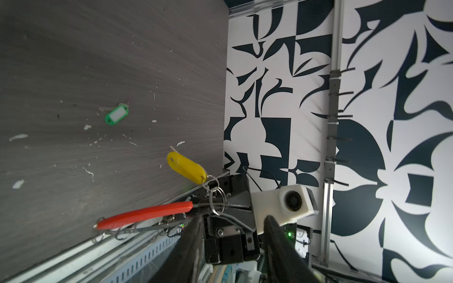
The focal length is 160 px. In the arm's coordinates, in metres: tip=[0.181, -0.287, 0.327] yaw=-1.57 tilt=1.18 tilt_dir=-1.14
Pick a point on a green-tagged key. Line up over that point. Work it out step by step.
Green-tagged key: at (120, 112)
Where the gripper would land: (25, 167)
Gap right in the image ~ 0.124 m
Gap up in the image ~ 0.079 m
Image right, in the arm's axes = (cos(yaw), sin(yaw)) = (cos(-1.57), sin(-1.57)) = (0.001, -1.000)
Image up, in the arm's axes = (-sin(yaw), cos(yaw)) = (1.000, 0.001)
Move = gap right * image right + gap up * image up = 0.124 * (0.001, -1.000) + 0.079 * (1.000, 0.001) = (0.079, -0.124) m
Goal = tip + move = (0.181, -0.287) + (0.079, -0.124) = (0.260, -0.411) m
Length of the move = sqrt(0.079**2 + (-0.124)**2) = 0.147 m
Lined up already (within 0.02 m)? 0.147 >= 0.02, so no
